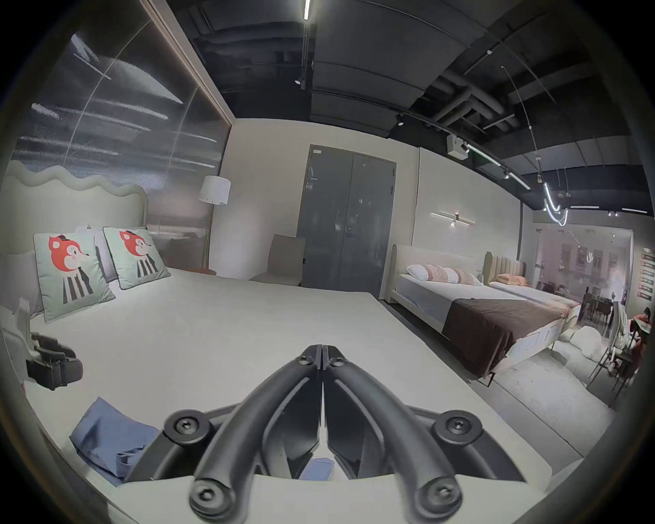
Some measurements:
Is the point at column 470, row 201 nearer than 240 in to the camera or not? yes
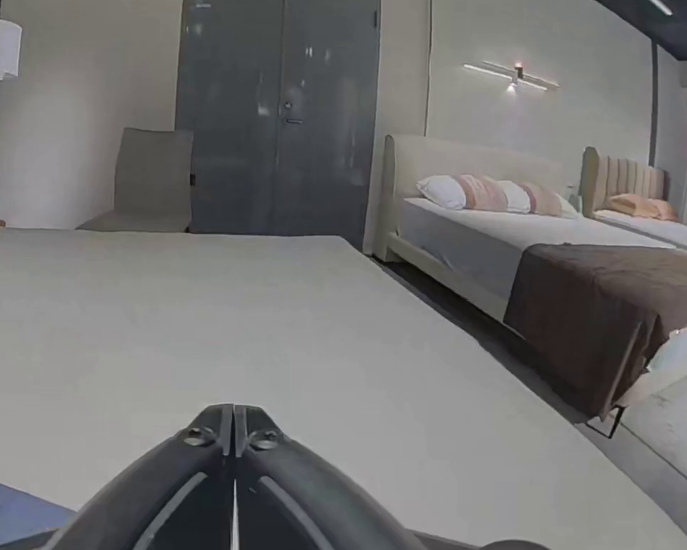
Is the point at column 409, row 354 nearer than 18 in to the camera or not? no
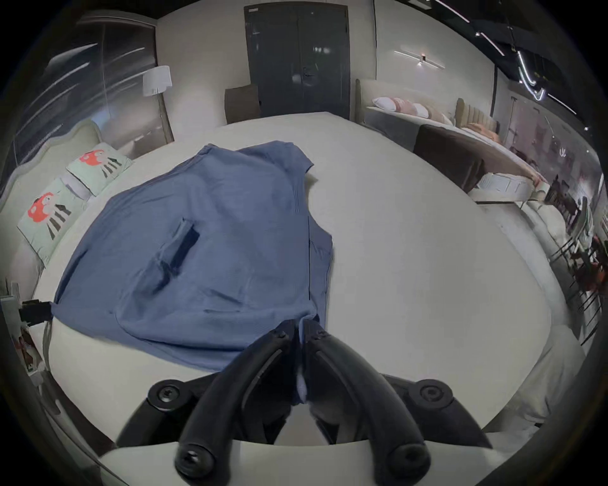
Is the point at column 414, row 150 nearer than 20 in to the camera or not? no
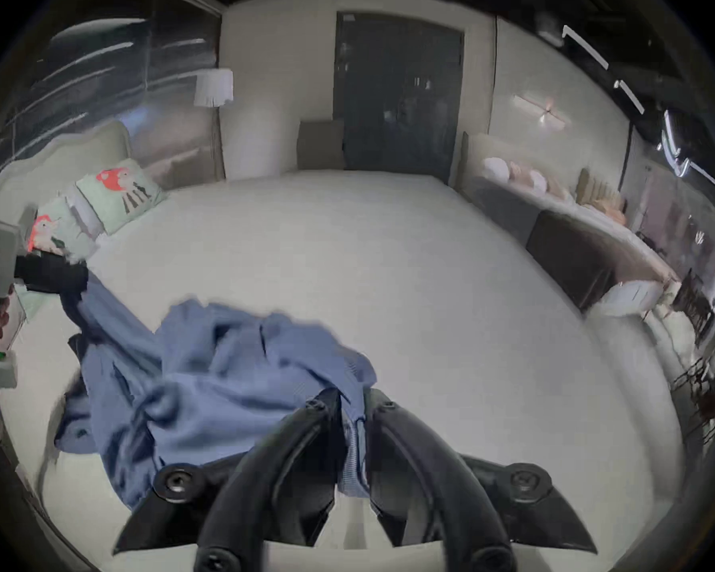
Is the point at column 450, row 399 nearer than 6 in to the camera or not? no
